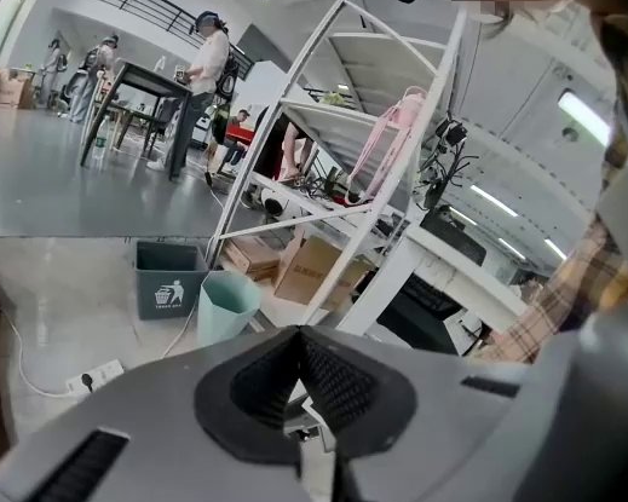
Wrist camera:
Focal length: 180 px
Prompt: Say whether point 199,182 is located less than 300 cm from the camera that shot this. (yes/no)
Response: yes

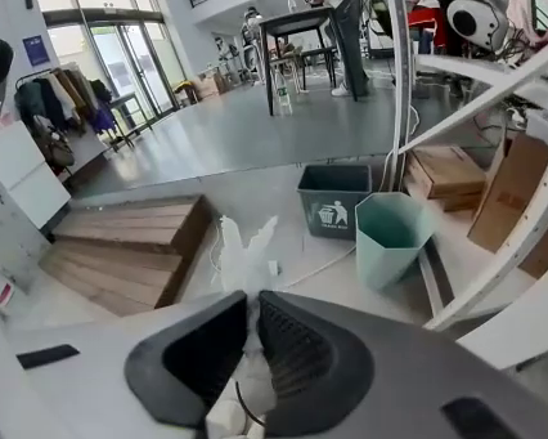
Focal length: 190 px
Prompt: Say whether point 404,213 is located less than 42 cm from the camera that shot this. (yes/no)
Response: no

